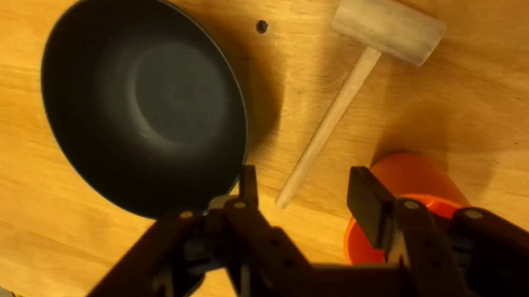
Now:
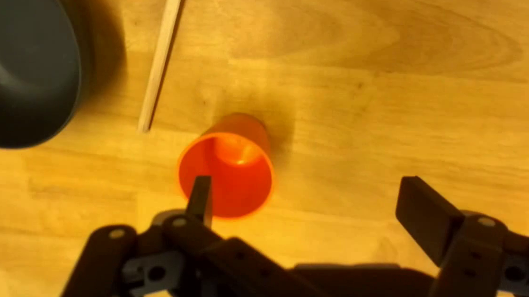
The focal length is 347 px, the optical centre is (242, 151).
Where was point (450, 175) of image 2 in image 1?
out of view
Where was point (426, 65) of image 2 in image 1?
out of view
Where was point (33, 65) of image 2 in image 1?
[176, 120]
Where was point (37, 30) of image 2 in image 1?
[187, 87]
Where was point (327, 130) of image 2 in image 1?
hidden
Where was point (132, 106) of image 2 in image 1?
[274, 177]
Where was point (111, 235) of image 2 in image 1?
on the gripper
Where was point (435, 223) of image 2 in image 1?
on the gripper
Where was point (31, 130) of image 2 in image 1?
[169, 195]
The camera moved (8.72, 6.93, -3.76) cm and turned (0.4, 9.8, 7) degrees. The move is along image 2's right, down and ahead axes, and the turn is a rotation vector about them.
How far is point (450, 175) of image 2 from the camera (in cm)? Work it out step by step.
Match in image 1: out of view, so can't triangulate
Depth ≈ 32.9 cm
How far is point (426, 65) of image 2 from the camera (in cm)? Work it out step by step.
Match in image 1: out of view, so can't triangulate
Depth ≈ 29.2 cm
